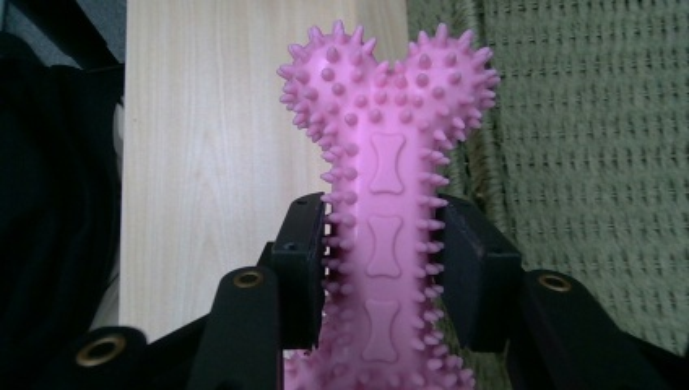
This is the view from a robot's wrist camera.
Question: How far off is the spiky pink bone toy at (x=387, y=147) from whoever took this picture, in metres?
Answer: 0.081

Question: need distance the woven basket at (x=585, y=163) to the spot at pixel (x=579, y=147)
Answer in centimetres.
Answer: 1.3

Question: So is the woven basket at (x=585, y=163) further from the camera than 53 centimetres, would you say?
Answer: No.

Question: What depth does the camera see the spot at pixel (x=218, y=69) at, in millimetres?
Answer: 294

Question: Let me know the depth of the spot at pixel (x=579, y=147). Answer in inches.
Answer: 10.4

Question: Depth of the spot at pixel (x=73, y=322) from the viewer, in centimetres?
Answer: 31.8

